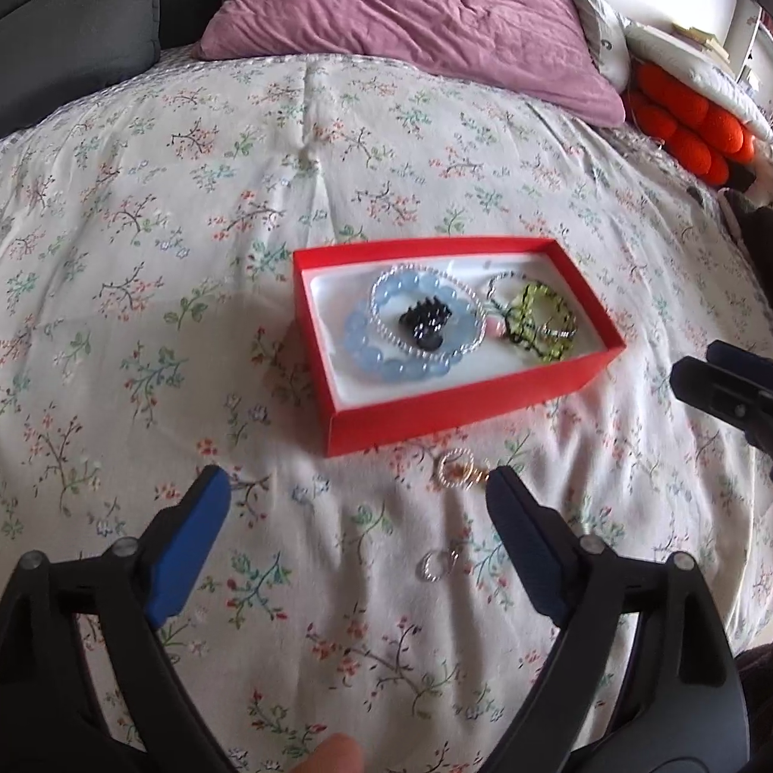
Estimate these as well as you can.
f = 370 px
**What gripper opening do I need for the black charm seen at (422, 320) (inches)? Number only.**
0.9

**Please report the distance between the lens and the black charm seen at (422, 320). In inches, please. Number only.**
6.7

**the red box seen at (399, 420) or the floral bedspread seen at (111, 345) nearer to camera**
red box

